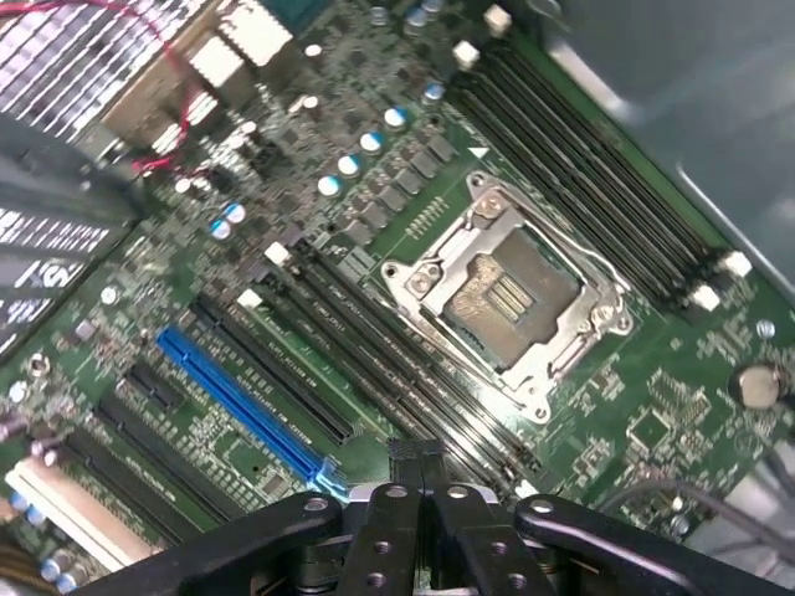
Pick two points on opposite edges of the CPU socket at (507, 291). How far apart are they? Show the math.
Actual size: about 8.4 cm
Opposite edges: (444, 233), (580, 358)
Size in the image = sqrt((580 - 444)^2 + (358 - 233)^2) = 185 px
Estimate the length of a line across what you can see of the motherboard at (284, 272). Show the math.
Actual size: about 29.5 cm
Opposite edges: (56, 304), (699, 214)
Size in the image = sqrt((699 - 56)^2 + (304 - 214)^2) = 649 px
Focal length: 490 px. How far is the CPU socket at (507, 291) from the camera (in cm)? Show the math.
Distance = focal length * actual size / size in the image = 490 * 8.4 / 185 = 22.2 cm
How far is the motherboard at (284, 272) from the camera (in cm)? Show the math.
Distance = focal length * actual size / size in the image = 490 * 29.5 / 649 = 22.3 cm
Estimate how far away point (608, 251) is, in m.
0.22
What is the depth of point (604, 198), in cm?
22.3
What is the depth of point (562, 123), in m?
0.22
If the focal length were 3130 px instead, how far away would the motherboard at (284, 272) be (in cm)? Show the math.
Distance = focal length * actual size / size in the image = 3130 * 29.5 / 649 = 142.3 cm
